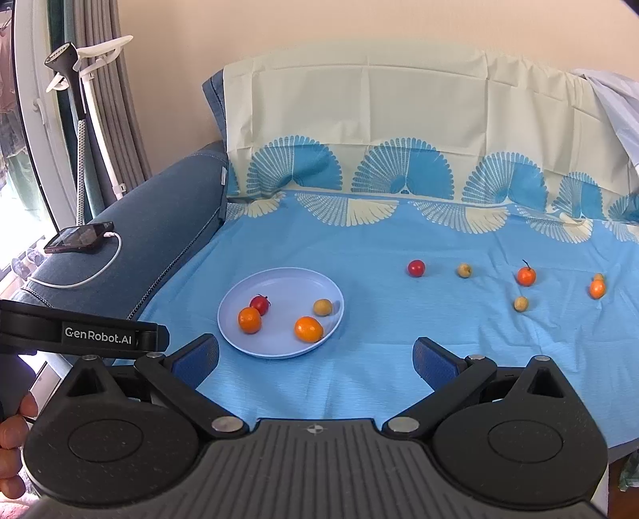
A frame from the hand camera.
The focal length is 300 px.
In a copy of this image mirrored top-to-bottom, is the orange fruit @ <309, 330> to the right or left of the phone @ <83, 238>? Right
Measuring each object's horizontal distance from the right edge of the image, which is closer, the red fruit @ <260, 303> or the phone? The red fruit
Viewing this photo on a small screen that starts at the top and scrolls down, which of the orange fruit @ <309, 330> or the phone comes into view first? The phone
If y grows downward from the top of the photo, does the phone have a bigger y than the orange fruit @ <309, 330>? No
